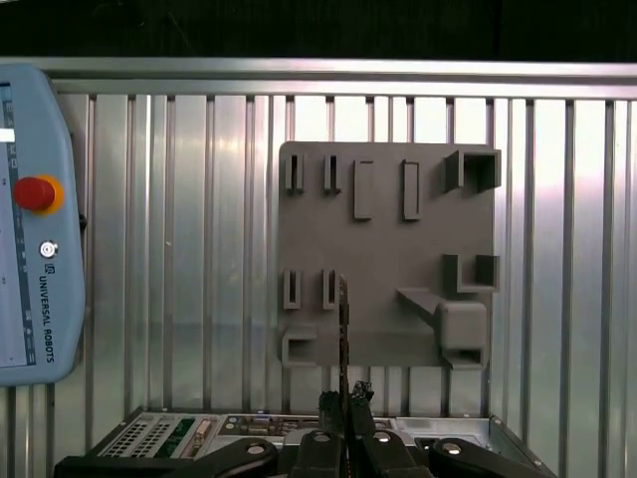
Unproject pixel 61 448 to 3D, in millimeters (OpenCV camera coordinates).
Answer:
(-261, 208, 395)

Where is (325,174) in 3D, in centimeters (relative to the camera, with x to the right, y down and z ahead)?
(0.7, -6.3, 36.2)

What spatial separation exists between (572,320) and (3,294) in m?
0.547

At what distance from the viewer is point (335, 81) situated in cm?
39.2

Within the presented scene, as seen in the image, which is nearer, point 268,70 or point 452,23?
point 268,70

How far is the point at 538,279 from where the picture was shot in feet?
1.275

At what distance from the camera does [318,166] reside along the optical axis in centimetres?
38.2

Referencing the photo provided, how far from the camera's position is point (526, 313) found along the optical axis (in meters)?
0.389

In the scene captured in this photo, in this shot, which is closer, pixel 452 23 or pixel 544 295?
pixel 544 295

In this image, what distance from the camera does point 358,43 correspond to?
3.886 feet

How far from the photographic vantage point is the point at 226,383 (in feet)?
1.287

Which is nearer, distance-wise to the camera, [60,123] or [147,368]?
[60,123]

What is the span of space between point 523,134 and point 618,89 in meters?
0.105

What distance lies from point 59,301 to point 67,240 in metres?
0.056

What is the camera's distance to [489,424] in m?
0.379

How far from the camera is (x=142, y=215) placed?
1.280 ft

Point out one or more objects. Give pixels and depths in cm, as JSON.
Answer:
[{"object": "plate", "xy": [398, 249], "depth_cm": 38.2}, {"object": "teach pendant", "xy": [31, 230], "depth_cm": 35.6}]

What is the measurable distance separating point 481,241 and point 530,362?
132 mm
